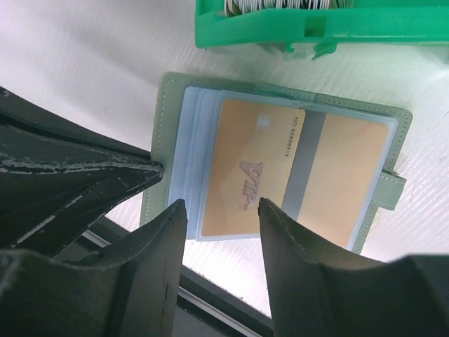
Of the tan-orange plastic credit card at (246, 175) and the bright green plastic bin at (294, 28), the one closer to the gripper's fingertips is the tan-orange plastic credit card.
